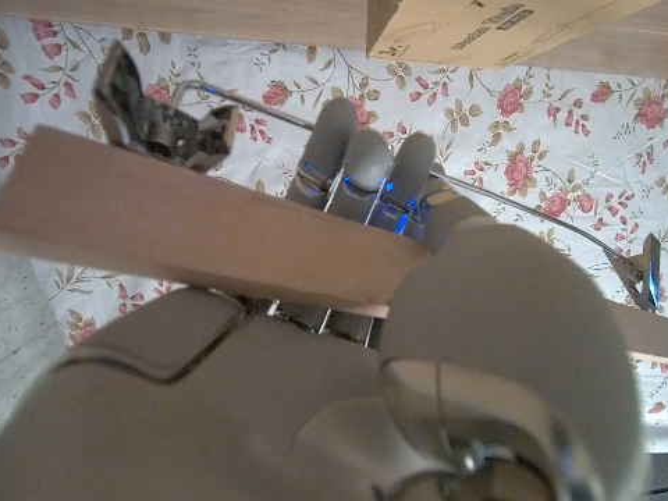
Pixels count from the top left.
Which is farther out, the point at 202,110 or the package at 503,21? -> the point at 202,110
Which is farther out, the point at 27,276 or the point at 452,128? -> the point at 27,276
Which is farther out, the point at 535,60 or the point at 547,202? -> the point at 547,202
